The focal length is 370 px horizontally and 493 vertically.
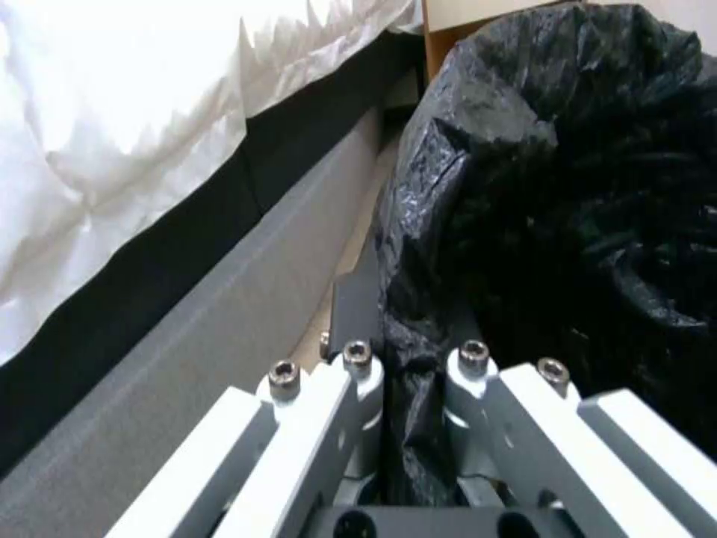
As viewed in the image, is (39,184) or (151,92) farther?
(151,92)

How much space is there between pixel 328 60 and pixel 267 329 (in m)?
0.389

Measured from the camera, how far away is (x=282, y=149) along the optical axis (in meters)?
0.627

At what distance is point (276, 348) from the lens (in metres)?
0.601

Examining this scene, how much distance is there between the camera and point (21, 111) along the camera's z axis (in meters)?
0.289

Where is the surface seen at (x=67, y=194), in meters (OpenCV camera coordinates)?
(-0.259, -0.049, 0.323)

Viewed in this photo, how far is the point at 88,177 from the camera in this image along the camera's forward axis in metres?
0.334

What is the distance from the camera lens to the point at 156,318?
1.444ft

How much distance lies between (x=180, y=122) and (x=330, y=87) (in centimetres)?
40.6

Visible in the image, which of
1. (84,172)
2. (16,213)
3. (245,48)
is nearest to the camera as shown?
(16,213)

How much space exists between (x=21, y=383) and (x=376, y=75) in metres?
0.831

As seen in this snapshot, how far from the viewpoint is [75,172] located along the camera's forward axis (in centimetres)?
32.4

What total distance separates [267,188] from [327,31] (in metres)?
0.247

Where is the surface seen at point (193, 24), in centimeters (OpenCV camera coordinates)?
(-18.1, -20.3, 40.1)

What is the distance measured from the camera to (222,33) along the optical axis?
1.405 ft

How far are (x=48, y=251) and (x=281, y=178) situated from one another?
361 millimetres

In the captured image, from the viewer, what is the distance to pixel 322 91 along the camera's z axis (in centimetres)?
71.5

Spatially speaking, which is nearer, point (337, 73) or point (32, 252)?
point (32, 252)

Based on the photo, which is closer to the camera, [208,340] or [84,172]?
[84,172]

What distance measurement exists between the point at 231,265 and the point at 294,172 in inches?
7.91

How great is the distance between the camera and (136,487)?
0.415 m

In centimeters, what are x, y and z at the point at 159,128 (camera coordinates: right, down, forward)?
(-20.6, -10.9, 37.7)

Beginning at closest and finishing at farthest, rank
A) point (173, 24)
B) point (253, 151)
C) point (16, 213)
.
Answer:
1. point (16, 213)
2. point (173, 24)
3. point (253, 151)
